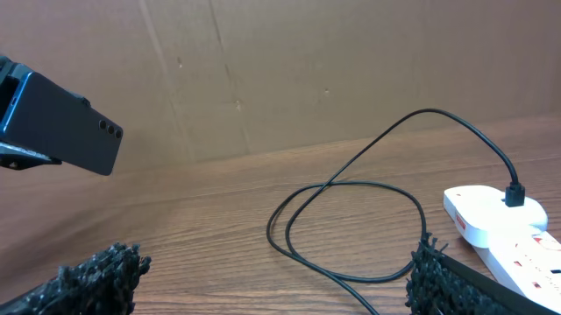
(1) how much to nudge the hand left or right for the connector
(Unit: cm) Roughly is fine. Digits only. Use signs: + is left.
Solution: -22
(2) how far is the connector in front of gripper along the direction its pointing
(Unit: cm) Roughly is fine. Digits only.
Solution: 16
